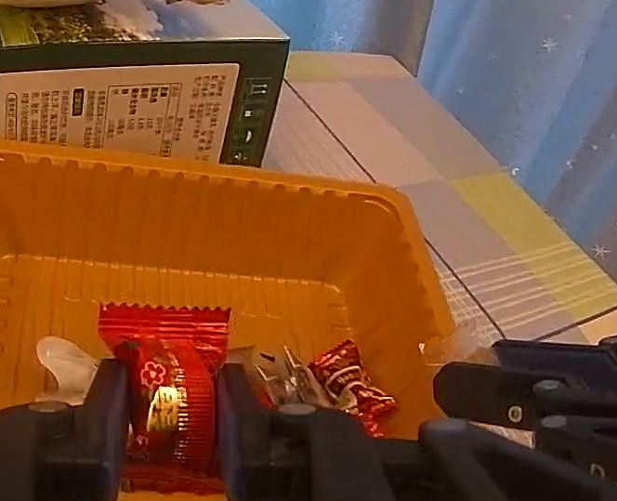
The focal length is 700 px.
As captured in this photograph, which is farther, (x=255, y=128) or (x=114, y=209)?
(x=255, y=128)

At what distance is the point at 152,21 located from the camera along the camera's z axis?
1.297 feet

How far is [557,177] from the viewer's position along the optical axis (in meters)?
1.082

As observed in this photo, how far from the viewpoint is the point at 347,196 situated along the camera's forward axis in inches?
16.52

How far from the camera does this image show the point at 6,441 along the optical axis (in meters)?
0.085

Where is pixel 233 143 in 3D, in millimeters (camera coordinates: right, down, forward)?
(-50, -72, 462)

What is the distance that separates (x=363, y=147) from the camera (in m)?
0.607

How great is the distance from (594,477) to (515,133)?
896mm

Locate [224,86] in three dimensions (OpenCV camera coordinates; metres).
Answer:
(-0.052, -0.103, 0.426)

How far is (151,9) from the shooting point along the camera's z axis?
41.1cm

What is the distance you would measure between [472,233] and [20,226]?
1.137 feet

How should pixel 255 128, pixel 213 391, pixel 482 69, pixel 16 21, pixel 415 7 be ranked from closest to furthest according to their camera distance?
pixel 213 391
pixel 16 21
pixel 255 128
pixel 415 7
pixel 482 69

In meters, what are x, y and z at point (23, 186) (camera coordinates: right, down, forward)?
(-0.158, -0.035, 0.363)

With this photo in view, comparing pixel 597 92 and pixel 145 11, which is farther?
pixel 597 92

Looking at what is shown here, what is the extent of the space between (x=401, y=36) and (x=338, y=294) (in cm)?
41.9

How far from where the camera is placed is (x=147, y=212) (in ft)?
1.291

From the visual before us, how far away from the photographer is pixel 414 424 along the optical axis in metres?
0.358

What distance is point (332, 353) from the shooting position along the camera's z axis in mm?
397

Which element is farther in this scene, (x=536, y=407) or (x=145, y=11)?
(x=145, y=11)

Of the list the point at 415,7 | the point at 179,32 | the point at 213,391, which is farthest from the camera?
the point at 415,7

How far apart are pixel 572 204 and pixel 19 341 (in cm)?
100.2

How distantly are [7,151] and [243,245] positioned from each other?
0.152 m

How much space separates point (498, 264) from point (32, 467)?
489 millimetres
